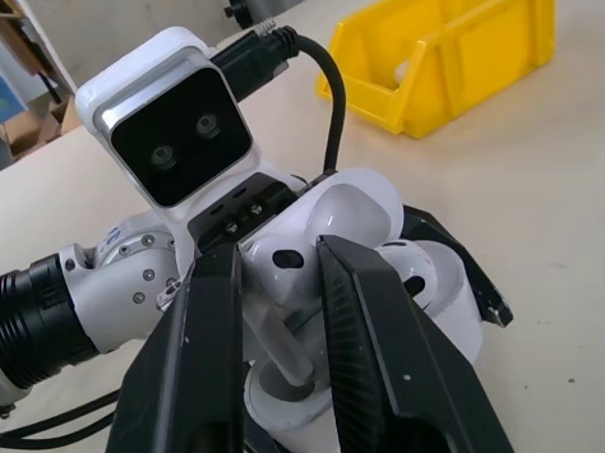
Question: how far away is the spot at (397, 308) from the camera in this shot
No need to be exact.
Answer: 7 centimeters.

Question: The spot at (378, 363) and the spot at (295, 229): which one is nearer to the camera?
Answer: The spot at (378, 363).

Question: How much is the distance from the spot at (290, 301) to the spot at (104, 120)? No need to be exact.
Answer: 9 centimeters.

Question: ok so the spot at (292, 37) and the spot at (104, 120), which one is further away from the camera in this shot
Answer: The spot at (292, 37).

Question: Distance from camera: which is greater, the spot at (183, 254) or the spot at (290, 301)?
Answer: The spot at (183, 254).

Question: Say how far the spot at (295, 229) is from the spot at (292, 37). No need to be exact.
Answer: 10 centimeters.

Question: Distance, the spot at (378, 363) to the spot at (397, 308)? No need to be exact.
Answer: 1 centimeter.

